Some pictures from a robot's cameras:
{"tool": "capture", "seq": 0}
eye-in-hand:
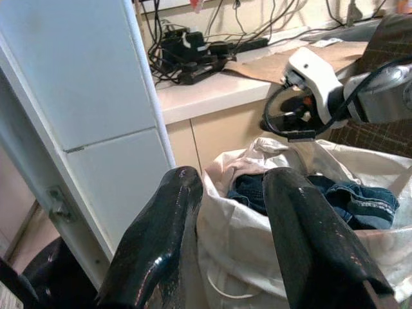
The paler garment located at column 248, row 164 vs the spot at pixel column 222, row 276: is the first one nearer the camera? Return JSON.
{"value": false}

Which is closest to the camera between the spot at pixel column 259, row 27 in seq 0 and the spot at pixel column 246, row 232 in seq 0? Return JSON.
{"value": "spot at pixel column 246, row 232 in seq 0"}

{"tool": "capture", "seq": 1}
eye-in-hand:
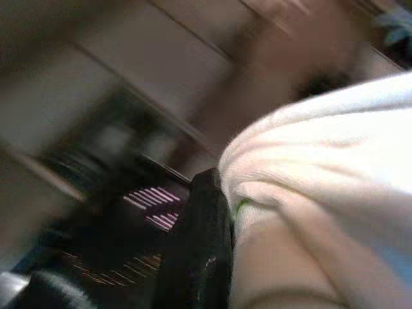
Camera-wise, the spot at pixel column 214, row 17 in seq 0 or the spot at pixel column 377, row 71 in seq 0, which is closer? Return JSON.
{"value": "spot at pixel column 377, row 71 in seq 0"}

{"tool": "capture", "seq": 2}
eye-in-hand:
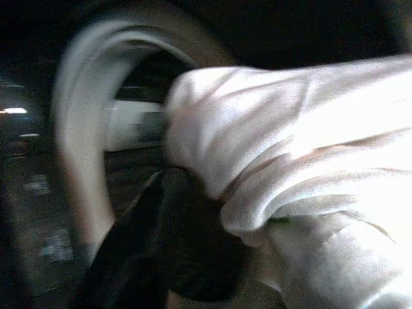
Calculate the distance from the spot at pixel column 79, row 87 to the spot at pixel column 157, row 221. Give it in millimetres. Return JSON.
{"value_mm": 368}

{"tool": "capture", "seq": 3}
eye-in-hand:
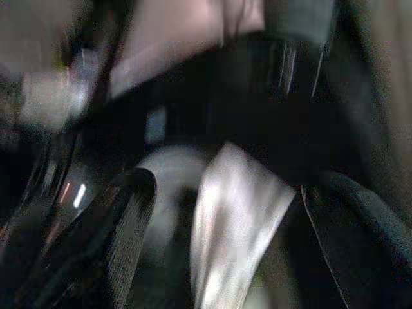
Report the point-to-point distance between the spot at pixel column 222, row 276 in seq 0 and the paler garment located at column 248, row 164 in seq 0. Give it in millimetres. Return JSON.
{"value_mm": 204}

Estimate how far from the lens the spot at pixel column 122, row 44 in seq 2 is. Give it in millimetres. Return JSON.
{"value_mm": 348}

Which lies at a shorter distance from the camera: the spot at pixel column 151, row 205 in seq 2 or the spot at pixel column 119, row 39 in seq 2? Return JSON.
{"value": "spot at pixel column 151, row 205 in seq 2"}

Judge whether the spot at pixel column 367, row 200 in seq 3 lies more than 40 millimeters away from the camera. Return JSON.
{"value": true}

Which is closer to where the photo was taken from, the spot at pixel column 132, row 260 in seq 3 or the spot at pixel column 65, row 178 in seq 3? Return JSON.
{"value": "spot at pixel column 132, row 260 in seq 3"}

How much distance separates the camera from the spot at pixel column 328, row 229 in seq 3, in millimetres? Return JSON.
{"value_mm": 86}

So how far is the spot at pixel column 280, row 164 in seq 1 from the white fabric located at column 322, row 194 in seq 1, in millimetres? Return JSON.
{"value_mm": 13}

